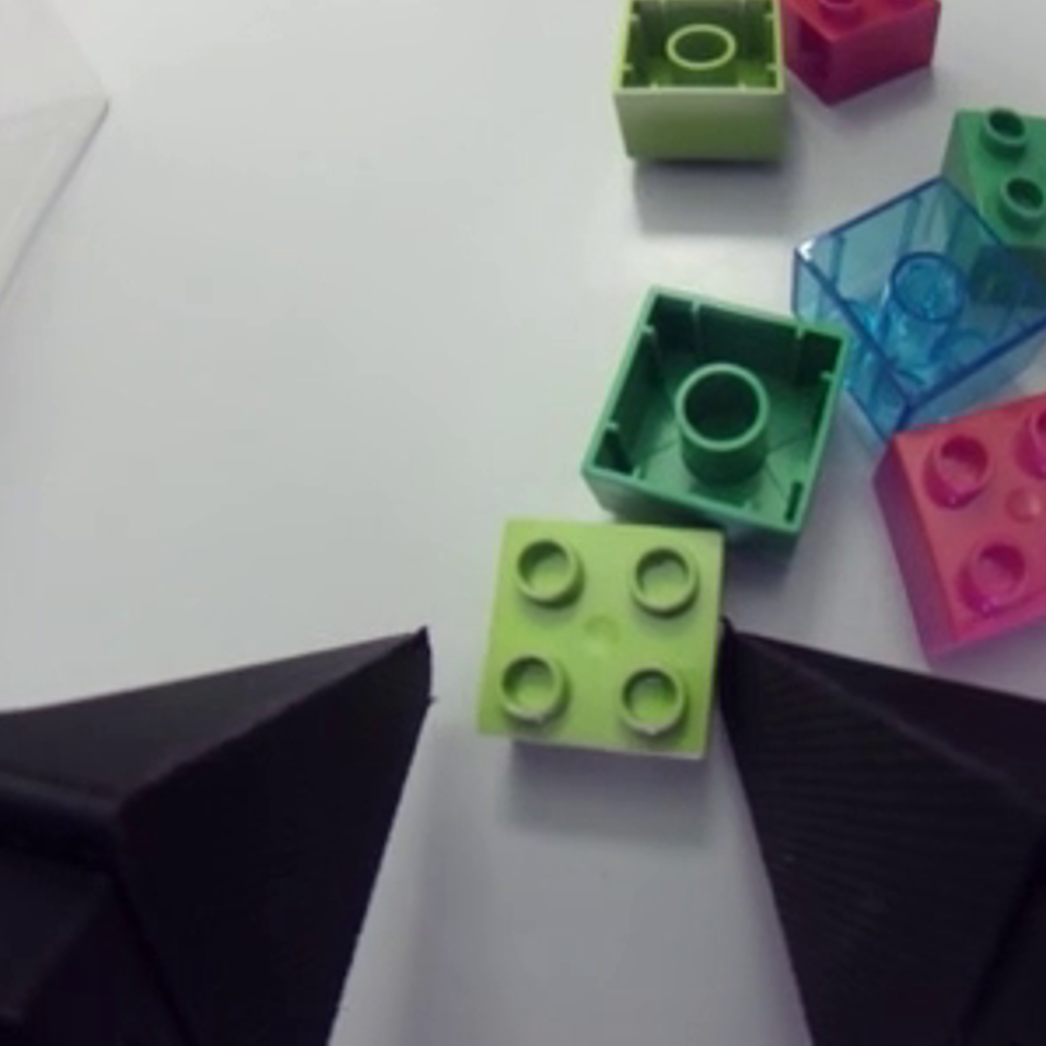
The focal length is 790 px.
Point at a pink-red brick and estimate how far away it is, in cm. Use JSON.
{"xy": [1016, 519], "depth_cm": 9.9}
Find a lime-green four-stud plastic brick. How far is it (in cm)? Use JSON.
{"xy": [606, 620], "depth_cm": 10.3}
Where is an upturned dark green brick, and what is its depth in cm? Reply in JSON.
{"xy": [718, 411], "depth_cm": 11.9}
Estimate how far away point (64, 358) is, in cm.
17.3
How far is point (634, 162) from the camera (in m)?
0.16
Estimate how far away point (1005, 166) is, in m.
0.12
